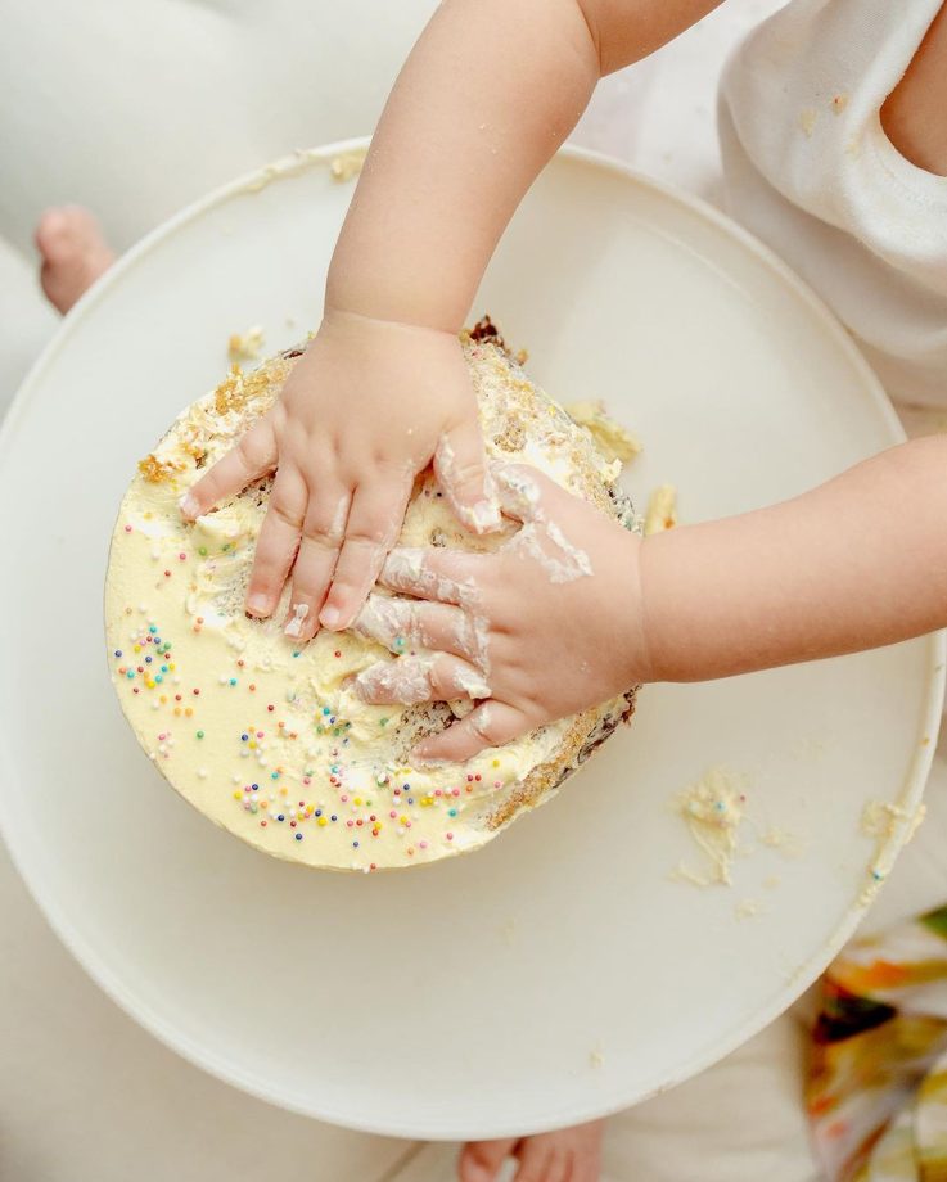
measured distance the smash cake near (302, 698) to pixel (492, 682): 0.05 m
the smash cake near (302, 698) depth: 0.47 m
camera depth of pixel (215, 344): 0.54 m
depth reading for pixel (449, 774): 0.47 m
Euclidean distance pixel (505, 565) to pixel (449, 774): 0.06 m
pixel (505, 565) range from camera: 0.47 m
